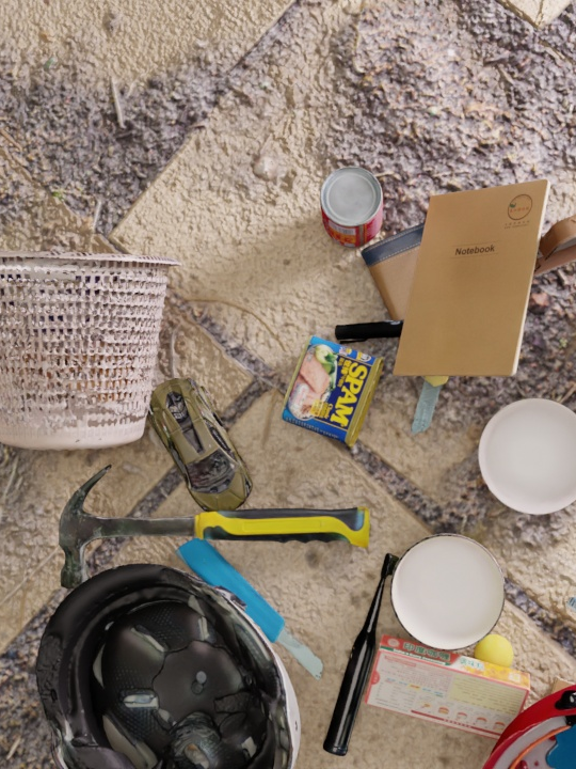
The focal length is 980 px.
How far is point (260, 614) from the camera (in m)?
1.034
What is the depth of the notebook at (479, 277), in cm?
99.9
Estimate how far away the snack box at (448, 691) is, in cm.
100.3
